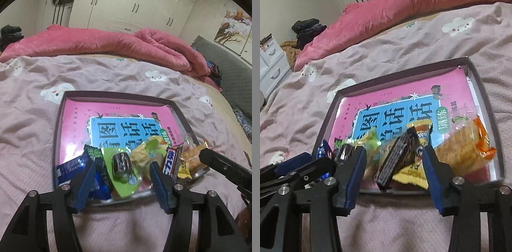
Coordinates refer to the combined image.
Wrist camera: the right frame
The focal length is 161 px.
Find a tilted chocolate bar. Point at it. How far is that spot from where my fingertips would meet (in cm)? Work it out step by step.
Where the fingertips would meet: pixel (396, 153), depth ≈ 12.9 cm
Tilted chocolate bar: pixel (397, 155), depth ≈ 17.0 cm
Forward = object depth − fingertip depth = 17.0 − 12.9 = 4.1 cm
Right of the fingertips ≈ 0.1 cm
Down from the fingertips ≈ 1.5 cm
Total distance = √(forward² + right² + down²) = √(4.1² + 0.1² + 1.5²) = 4.4 cm
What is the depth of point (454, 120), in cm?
19.1
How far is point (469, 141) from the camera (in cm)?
13.9
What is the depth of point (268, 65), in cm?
115.2
